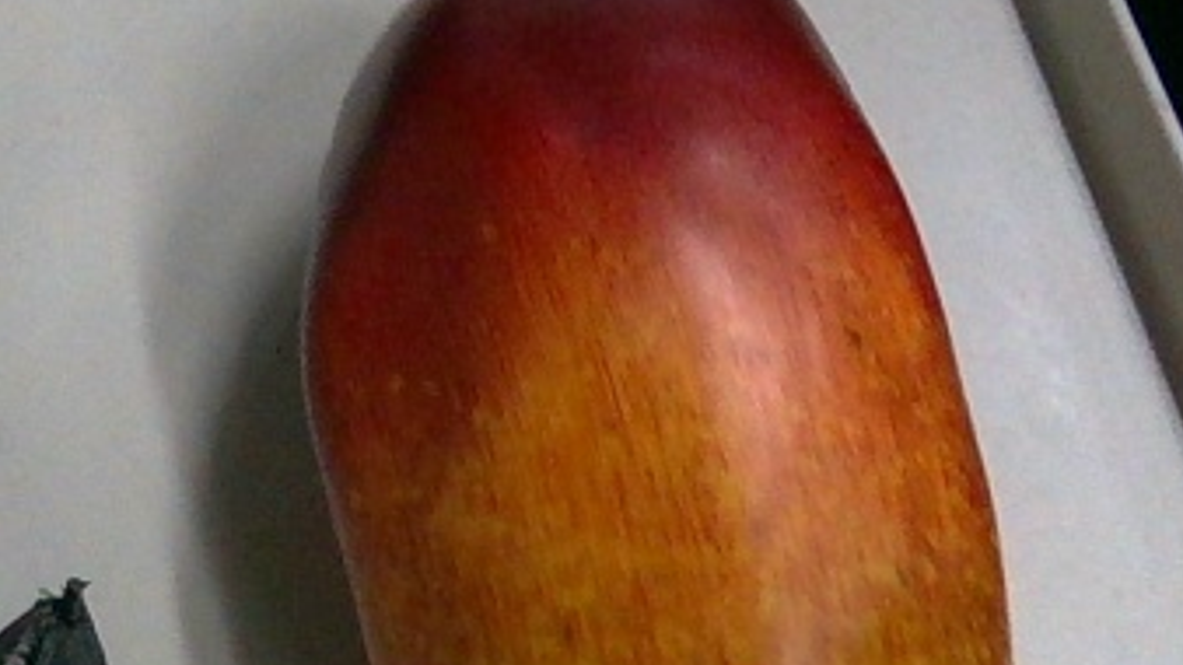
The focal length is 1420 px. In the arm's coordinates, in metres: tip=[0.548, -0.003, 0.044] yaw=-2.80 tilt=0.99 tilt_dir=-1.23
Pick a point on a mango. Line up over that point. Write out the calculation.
Mango: pixel (656, 470)
Spot straight below the gripper: (653, 632)
Gap right in the picture: about 0.000 m
Gap up in the picture: about 0.012 m
Picture right, in the arm's axes = (cos(yaw), sin(yaw)) = (cos(-2.80), sin(-2.80)) = (-0.942, -0.335)
Picture up, in the arm's axes = (-sin(yaw), cos(yaw)) = (0.335, -0.942)
Move = gap right * picture right + gap up * picture up = 0.000 * (-0.942, -0.335) + 0.012 * (0.335, -0.942) = (0.004, -0.011) m
Goal = tip + move = (0.548, -0.003) + (0.004, -0.011) = (0.552, -0.014) m
Length of the move = sqrt(0.004^2 + (-0.011)^2) = 0.012 m
Lined up before moving (within 0.02 m)? 0.012 < 0.02, so yes
